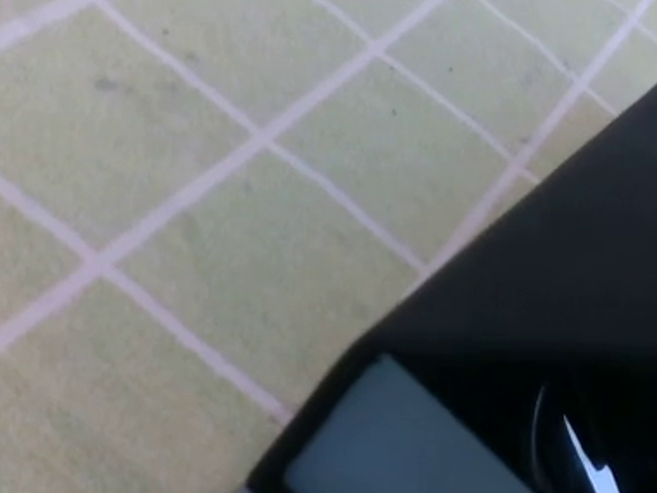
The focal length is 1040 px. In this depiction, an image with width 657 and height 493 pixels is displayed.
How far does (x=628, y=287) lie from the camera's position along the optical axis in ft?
0.38

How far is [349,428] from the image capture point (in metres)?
0.13

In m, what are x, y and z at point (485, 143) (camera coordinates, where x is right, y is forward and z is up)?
(0.034, 0.224, 0.022)

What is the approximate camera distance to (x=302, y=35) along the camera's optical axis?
21.8cm

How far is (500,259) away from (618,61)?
0.16 m

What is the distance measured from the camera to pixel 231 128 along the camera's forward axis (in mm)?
191

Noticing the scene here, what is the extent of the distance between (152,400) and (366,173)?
0.07m

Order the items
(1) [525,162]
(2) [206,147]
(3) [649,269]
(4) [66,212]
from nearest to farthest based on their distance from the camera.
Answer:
1. (3) [649,269]
2. (4) [66,212]
3. (2) [206,147]
4. (1) [525,162]

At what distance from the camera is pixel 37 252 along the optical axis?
6.09 inches

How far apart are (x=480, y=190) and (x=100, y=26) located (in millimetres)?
79

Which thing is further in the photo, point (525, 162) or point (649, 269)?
point (525, 162)

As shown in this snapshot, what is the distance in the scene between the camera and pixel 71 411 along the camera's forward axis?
14.0 centimetres

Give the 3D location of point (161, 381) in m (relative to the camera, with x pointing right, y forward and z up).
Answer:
(-0.024, 0.150, -0.019)

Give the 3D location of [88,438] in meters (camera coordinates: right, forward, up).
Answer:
(-0.032, 0.139, -0.025)

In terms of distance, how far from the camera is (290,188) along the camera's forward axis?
18.7 centimetres

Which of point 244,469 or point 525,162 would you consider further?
point 525,162

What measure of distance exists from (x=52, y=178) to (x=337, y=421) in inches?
2.54

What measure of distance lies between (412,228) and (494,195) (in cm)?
2.7

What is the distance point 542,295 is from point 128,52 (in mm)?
102

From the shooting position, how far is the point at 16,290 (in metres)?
0.15

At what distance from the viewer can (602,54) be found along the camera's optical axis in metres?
0.27

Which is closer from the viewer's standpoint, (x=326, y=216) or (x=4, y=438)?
(x=4, y=438)

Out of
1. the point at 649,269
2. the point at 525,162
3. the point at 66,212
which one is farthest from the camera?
the point at 525,162
